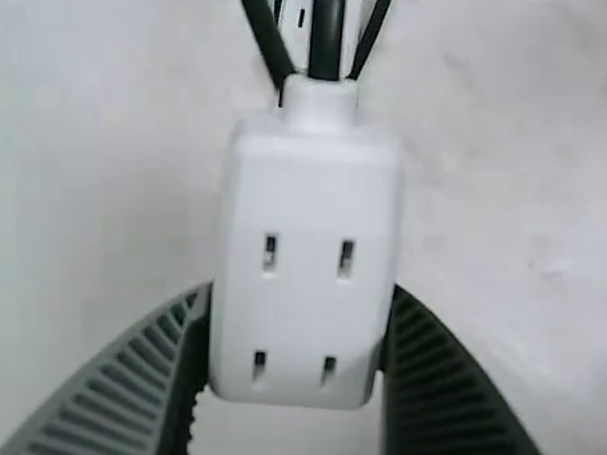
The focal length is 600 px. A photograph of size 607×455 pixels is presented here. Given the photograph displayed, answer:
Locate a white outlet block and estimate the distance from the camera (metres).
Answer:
(308, 206), 0.103 metres

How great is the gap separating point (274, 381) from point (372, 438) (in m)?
0.20

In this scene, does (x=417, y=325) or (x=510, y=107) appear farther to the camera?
(x=510, y=107)

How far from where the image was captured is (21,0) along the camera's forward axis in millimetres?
253

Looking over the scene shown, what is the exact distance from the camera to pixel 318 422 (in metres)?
0.30

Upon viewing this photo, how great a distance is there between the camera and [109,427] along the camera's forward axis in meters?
0.09

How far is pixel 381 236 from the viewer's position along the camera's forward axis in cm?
10.5

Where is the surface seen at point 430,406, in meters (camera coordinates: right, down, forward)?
(0.019, 0.026, 0.093)

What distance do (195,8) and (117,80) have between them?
49 millimetres

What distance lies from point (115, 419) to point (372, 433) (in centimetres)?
22.5

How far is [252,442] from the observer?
315 millimetres

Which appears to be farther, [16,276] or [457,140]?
[16,276]

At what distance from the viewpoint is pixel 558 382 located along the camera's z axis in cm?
26.4

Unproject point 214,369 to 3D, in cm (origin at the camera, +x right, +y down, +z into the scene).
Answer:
(-1.6, 2.6, 11.2)

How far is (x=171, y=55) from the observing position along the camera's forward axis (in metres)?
0.25

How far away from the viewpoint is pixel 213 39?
24.1 centimetres

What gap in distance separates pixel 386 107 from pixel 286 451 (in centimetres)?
18.0

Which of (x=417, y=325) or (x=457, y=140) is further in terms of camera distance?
(x=457, y=140)
